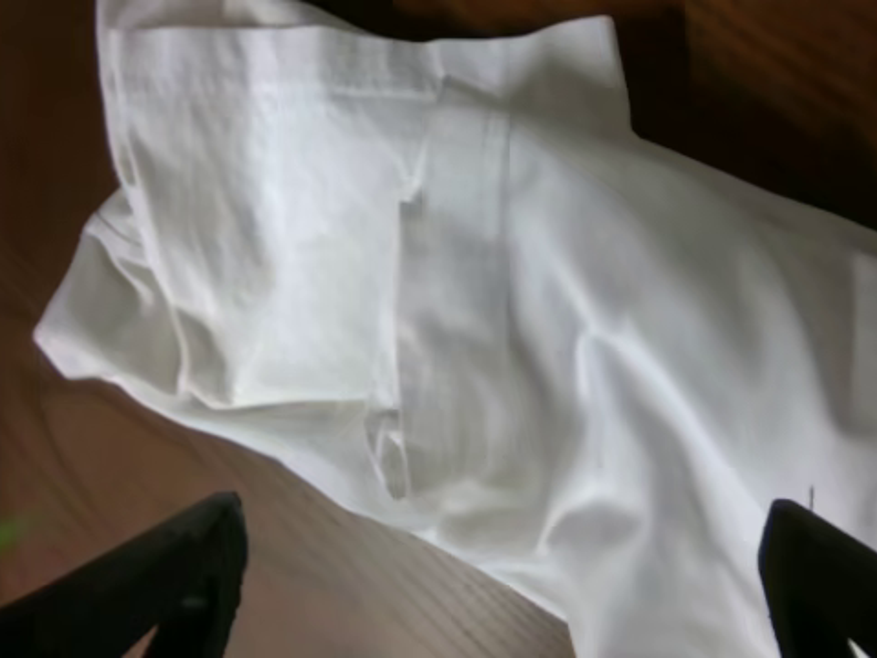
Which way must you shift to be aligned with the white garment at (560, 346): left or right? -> For the white garment at (560, 346), it's right.
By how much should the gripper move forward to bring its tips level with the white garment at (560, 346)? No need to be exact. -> 3 in more.
